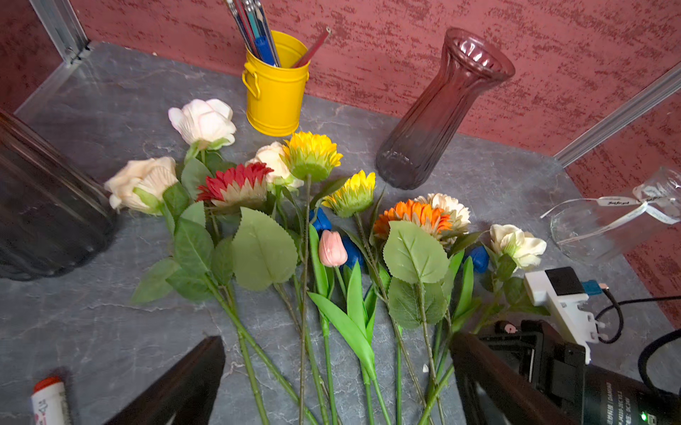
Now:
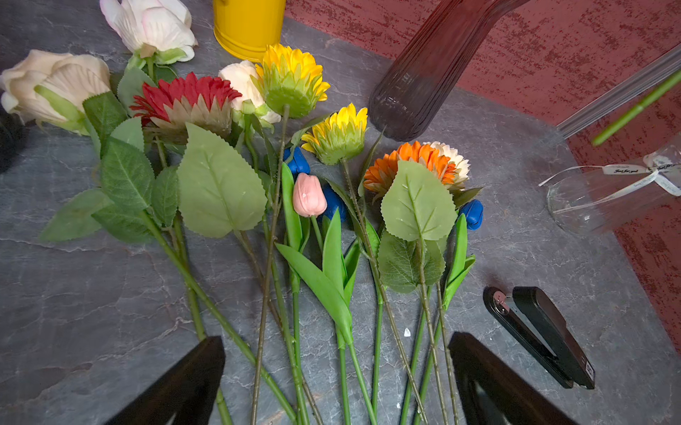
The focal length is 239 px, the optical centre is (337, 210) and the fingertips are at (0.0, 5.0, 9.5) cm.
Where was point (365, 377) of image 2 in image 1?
[390, 412]
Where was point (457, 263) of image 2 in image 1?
[462, 302]
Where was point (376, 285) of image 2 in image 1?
[393, 324]
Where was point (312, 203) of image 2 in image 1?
[335, 257]
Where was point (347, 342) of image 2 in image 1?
[371, 377]
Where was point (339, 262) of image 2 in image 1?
[360, 305]
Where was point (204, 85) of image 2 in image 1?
[249, 171]
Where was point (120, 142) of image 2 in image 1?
[188, 221]
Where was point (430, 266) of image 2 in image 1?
[433, 307]
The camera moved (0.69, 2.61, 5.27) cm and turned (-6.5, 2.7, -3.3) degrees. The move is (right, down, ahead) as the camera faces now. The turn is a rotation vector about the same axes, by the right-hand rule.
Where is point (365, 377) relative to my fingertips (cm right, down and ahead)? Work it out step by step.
Match in image 1: (390, 412)
Lens distortion: small
With the camera's turn undone = (390, 412) rotated by (6.5, -2.7, 3.3) degrees = (365, 370)
Shift in y = 370 - 377 = -7 px, too small to triangulate
Depth ≈ 23.3 cm
Right of the camera ≈ 2.7 cm
Down from the camera ≈ 15.2 cm
From the fingertips = (right, down, depth) - fingertips = (2.7, 15.2, 23.3) - (0.0, 5.0, 9.5) = (2.7, 10.2, 13.8) cm
Between the fingers? no
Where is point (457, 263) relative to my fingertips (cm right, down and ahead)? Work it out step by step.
Match in image 1: (462, 302)
Lens distortion: small, but non-square pixels can throw off triangulation
Depth ≈ 30.9 cm
Right of the camera ≈ 15.5 cm
Down from the camera ≈ 6.4 cm
From the fingertips = (right, down, depth) - fingertips = (15.5, 6.4, 30.9) - (0.0, 5.0, 9.5) = (15.5, 1.4, 21.4) cm
Between the fingers? no
